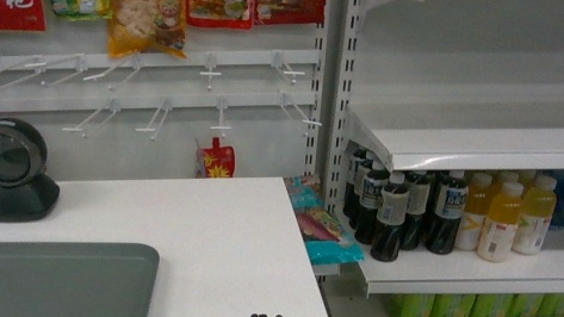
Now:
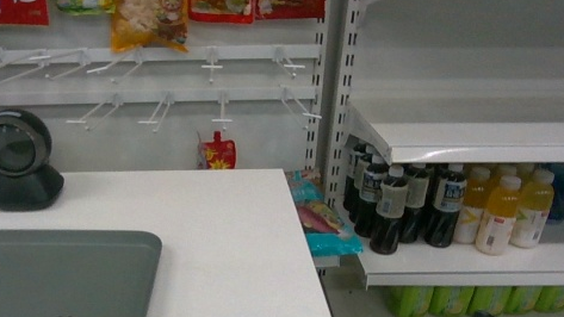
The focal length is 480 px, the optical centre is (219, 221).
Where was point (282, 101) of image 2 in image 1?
[281, 107]
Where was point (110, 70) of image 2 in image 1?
[107, 77]
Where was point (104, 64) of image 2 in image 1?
[101, 71]
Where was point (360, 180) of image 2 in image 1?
[361, 186]
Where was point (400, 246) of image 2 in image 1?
[400, 253]
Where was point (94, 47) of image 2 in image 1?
[91, 52]
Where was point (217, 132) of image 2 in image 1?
[216, 139]
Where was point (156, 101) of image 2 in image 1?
[154, 107]
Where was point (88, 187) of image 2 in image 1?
[85, 197]
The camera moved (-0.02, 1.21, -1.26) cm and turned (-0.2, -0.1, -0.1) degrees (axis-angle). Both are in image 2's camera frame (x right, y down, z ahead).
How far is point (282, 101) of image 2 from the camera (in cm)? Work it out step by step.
Same point in image 1: (281, 107)
Lens distortion: small
Corrected for the turn = (281, 107) rotated by (0.2, 0.1, 0.1) degrees = (282, 105)
Disparity in y = 105 - 101 = 4 px, too small to triangulate
Depth by eye ≈ 118.8 cm
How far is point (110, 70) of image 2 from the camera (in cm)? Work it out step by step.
Same point in image 1: (107, 77)
Lens distortion: small
Corrected for the turn = (107, 77) rotated by (0.2, 0.1, 0.1) degrees = (108, 75)
Disparity in y = 75 - 70 = 5 px, too small to triangulate
Depth by eye ≈ 113.3 cm
